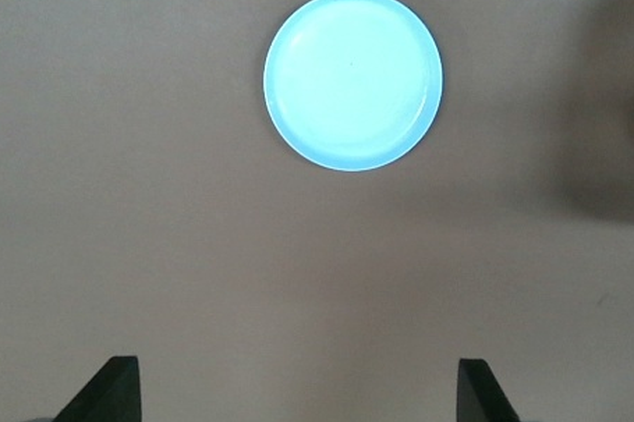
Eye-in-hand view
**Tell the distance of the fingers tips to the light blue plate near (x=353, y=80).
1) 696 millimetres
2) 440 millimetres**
2)

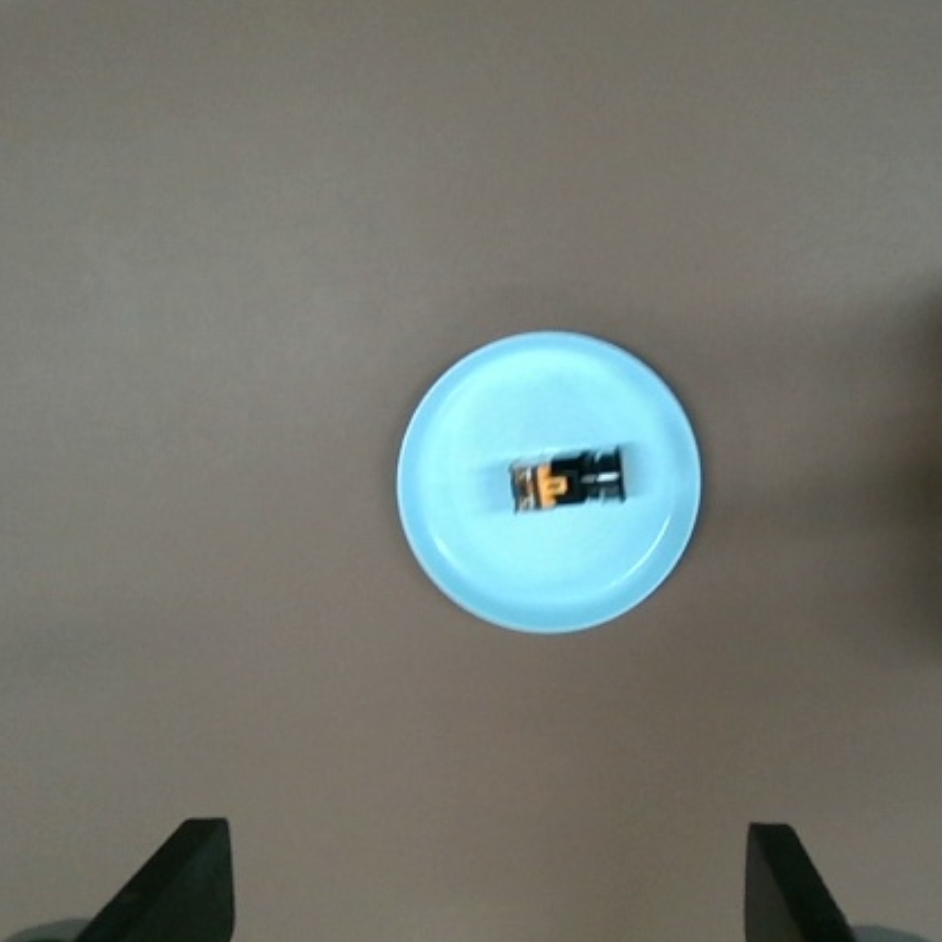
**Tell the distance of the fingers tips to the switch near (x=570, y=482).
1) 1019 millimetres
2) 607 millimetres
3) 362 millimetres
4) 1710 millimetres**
3)

